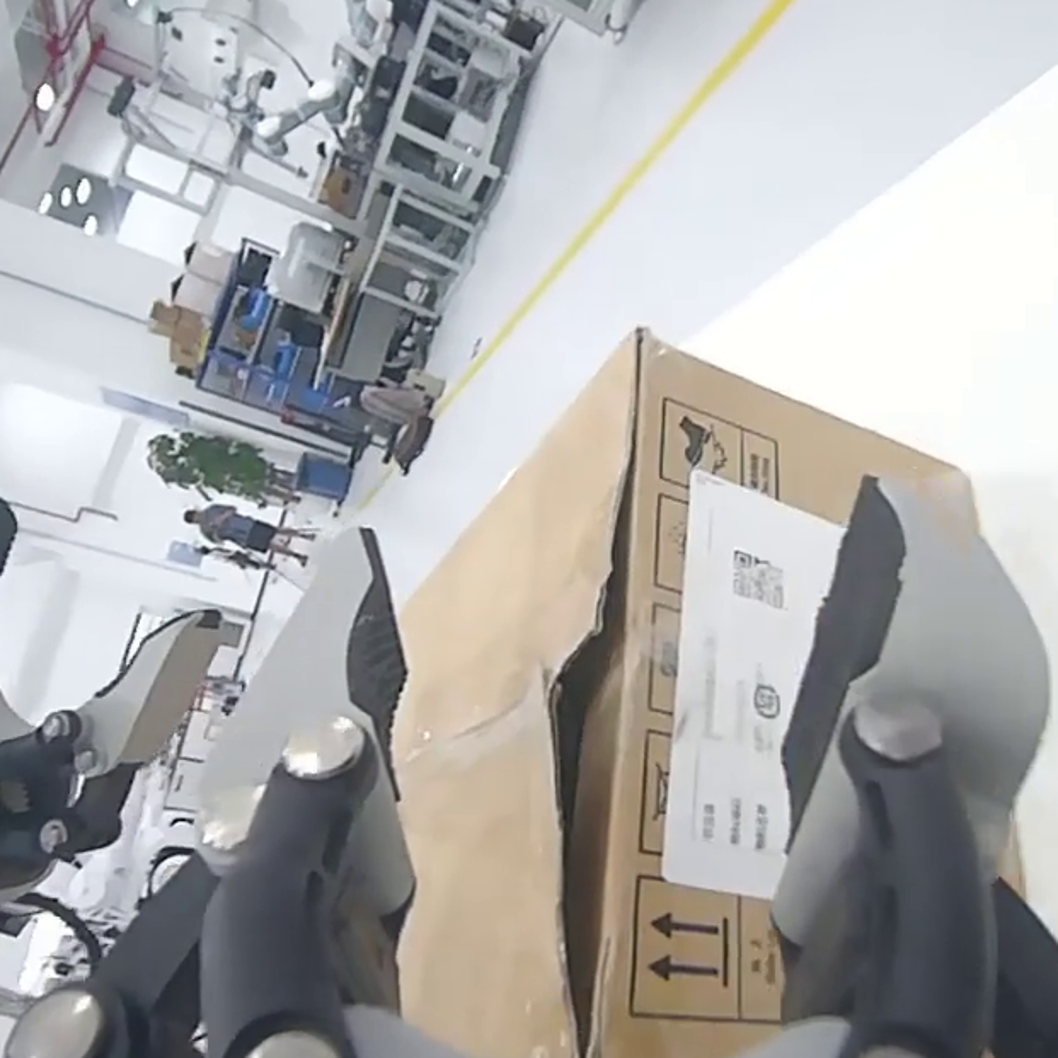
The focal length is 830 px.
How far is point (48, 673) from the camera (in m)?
7.250
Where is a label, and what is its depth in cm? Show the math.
Position in the image: (760, 559)
Endpoints: (700, 886), (768, 497)
Size in the image = √((768 - 700)² + (886 - 497)²) = 395 px
Physical size ≈ 12.6 cm
Distance from the camera = focal length × physical size / size in the image = 830 × 12.6 / 395 = 26.5 cm
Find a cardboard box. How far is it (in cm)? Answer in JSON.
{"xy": [610, 997], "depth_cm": 19.7}
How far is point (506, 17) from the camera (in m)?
4.829
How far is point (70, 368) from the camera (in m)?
5.829
